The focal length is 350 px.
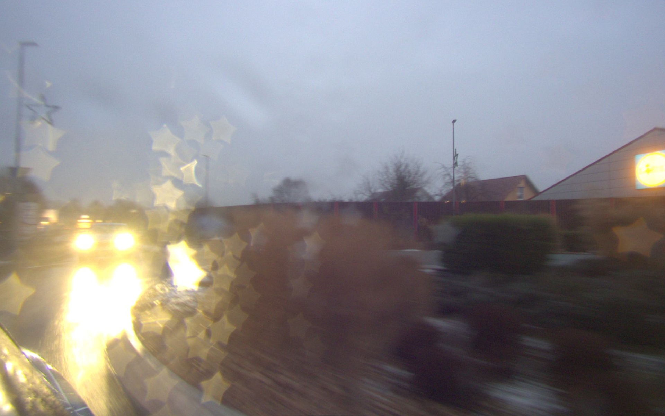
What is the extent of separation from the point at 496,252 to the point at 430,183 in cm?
4851

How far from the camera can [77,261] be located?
13755 millimetres

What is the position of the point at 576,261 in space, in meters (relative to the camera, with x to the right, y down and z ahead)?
(4.21, 0.90, 5.86)

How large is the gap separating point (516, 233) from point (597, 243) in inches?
75.8

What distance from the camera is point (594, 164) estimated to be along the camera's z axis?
2815 cm

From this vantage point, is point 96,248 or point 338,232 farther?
point 96,248

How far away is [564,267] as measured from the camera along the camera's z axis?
5.37 m

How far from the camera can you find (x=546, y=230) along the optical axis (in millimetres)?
5229

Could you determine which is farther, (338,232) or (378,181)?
(378,181)

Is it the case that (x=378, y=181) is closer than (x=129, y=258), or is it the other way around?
(x=129, y=258)

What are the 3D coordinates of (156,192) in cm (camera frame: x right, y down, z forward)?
(-2835, -235, 5713)

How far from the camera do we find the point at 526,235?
5287 mm

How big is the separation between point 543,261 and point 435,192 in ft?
123

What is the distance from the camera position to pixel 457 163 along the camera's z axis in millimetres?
22695

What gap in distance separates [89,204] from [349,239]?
94349mm

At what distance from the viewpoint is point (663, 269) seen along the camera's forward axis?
4.90 m

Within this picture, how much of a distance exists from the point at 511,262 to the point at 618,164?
1138 inches

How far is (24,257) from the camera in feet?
42.4

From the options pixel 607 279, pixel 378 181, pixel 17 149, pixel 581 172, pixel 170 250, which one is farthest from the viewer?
pixel 378 181

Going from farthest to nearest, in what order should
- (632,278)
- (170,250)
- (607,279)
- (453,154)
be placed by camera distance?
1. (453,154)
2. (170,250)
3. (607,279)
4. (632,278)

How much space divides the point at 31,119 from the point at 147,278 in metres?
13.5

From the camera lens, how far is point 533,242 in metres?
5.25

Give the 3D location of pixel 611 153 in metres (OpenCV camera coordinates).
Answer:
(22.11, -4.00, 26.88)
